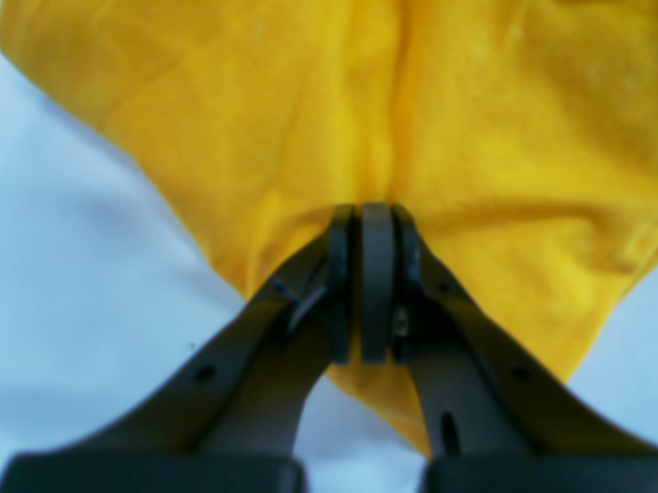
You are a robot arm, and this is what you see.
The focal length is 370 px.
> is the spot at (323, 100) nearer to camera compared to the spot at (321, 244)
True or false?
false
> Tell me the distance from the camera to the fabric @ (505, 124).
~11.5 cm
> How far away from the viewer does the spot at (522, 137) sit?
~11.4 cm
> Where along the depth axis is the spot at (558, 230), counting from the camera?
~11.3 cm
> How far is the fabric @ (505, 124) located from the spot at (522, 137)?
~0.7 cm
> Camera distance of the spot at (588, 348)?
~11.5 cm
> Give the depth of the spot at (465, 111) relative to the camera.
~11.5 cm
